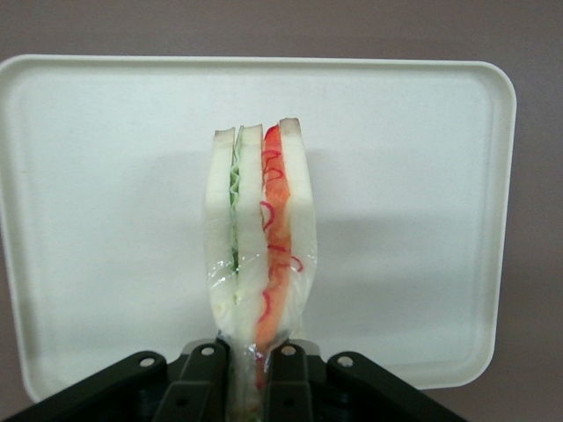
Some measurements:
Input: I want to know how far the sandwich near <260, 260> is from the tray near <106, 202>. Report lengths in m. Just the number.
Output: 0.174
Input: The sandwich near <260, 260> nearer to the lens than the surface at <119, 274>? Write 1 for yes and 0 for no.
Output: 1
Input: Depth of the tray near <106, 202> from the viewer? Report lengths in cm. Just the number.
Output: 25.2
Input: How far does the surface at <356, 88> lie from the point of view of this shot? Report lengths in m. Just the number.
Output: 0.256
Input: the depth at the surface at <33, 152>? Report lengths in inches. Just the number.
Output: 9.5
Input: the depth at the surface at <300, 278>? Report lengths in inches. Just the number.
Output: 5.3
